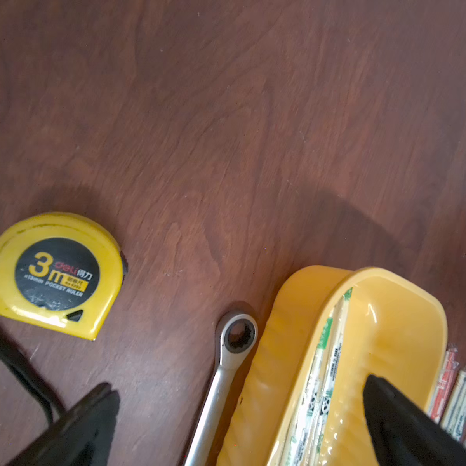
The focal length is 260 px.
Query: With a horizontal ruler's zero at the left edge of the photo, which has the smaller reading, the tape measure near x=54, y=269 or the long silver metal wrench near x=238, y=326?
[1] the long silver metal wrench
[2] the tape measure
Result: 2
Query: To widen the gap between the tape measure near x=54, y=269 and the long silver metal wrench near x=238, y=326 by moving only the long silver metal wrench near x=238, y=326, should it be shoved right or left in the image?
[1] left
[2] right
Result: 2
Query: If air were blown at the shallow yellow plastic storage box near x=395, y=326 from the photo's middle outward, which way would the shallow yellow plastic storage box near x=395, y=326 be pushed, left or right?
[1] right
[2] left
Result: 1
